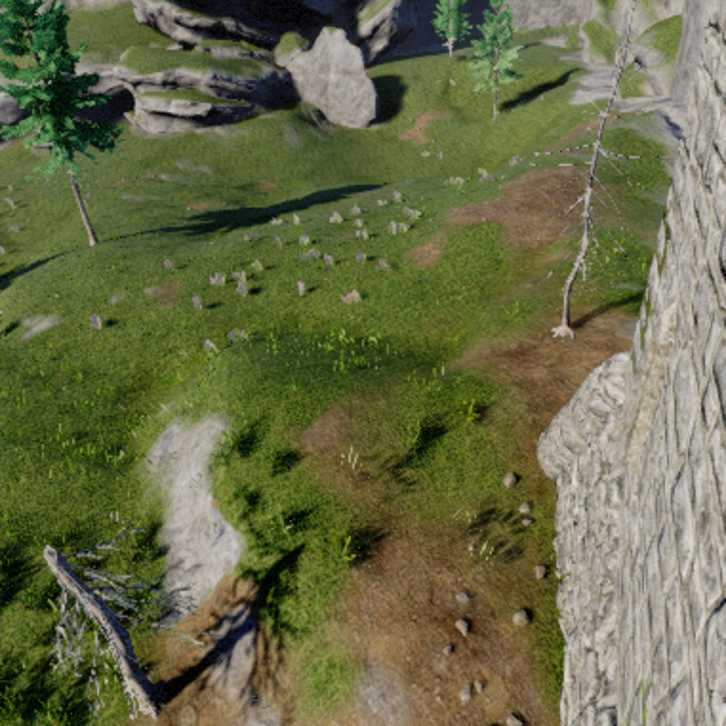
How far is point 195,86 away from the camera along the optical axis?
170 feet

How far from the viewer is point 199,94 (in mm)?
51465

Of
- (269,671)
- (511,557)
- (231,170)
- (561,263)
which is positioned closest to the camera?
(269,671)

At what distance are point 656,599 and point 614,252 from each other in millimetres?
16922

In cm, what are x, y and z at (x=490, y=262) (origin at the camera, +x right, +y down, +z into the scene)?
(496, -401, 2414)

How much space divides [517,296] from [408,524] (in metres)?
10.5

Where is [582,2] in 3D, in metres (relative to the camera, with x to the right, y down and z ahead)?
(23.96, -39.71, 67.00)

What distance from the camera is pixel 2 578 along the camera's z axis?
564 inches

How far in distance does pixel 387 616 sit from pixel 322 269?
17.1 meters

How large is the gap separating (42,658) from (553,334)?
15088mm

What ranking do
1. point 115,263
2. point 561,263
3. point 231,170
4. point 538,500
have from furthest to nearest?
point 231,170, point 115,263, point 561,263, point 538,500

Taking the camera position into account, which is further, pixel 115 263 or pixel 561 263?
pixel 115 263

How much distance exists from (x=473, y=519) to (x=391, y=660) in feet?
11.3

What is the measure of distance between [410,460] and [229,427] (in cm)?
467

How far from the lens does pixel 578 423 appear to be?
39.7 ft

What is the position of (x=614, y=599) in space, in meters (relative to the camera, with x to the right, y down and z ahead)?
(3.59, 3.38, 9.10)

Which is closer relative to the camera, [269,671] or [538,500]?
[269,671]

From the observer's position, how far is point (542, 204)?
88.6 ft

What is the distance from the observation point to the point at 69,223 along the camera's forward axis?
38.1 meters

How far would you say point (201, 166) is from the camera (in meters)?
47.1

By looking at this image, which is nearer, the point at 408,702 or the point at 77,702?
the point at 408,702

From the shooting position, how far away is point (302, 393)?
16.3 meters

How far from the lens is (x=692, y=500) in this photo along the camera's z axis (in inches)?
226
